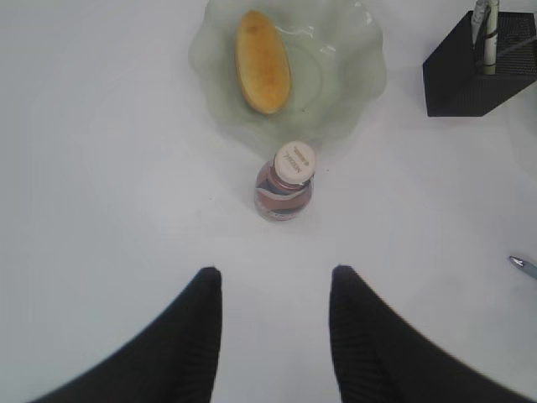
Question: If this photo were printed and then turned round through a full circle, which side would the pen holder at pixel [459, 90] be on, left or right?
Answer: right

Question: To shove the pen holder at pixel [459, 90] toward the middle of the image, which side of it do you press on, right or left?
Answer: right

